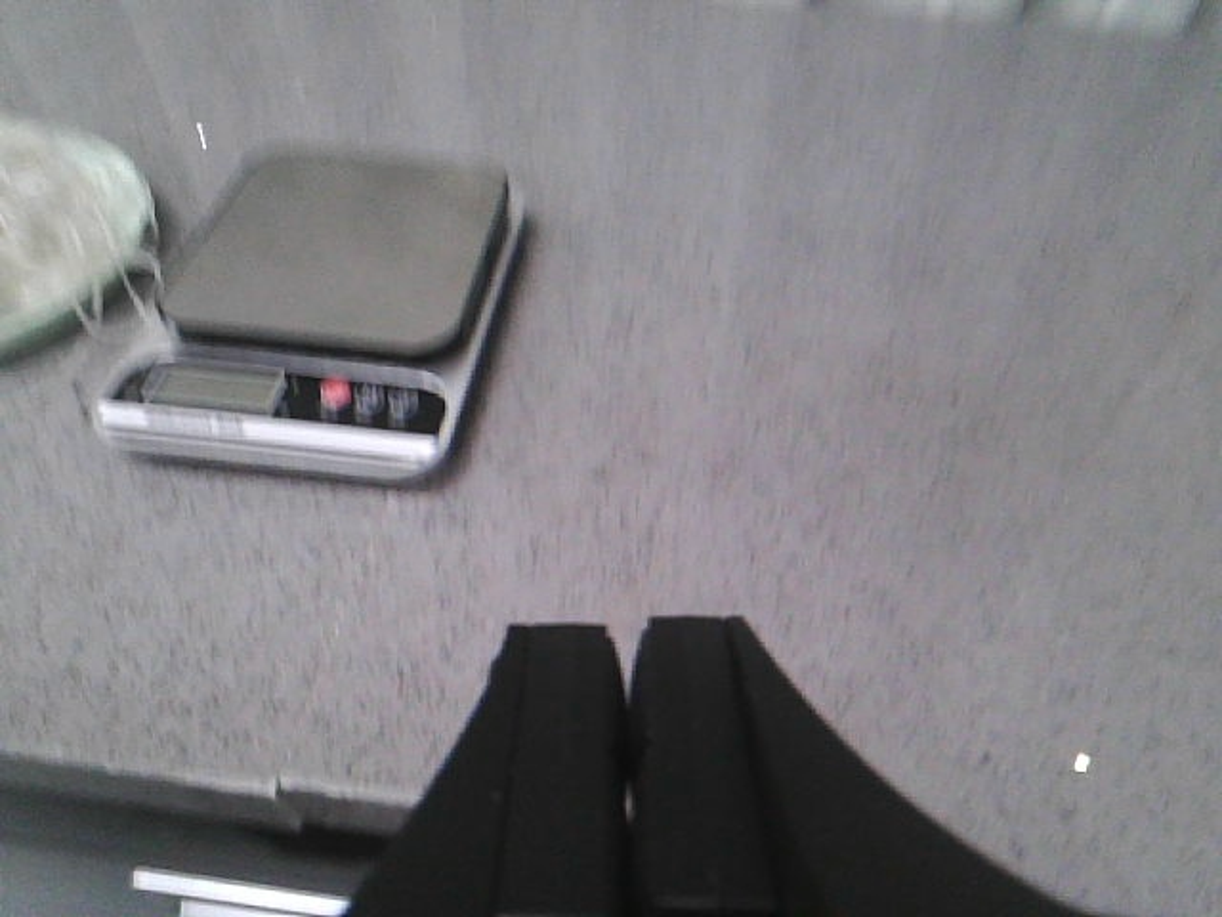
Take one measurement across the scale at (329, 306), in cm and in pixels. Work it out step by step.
Real size ≈ 14.0 cm
Edge pixels: (166, 295), (487, 330)
Size in pixels = √((487 − 166)² + (330 − 295)²) = 323 px
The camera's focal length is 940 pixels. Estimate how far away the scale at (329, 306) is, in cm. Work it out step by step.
Depth = focal length × real size ÷ size in pixels = 940 × 14.0 ÷ 323 = 40.7 cm
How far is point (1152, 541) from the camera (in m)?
0.383
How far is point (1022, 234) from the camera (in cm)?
51.4
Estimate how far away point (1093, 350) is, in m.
0.454
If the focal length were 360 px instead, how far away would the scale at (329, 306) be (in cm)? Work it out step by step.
Depth = focal length × real size ÷ size in pixels = 360 × 14.0 ÷ 323 = 15.6 cm
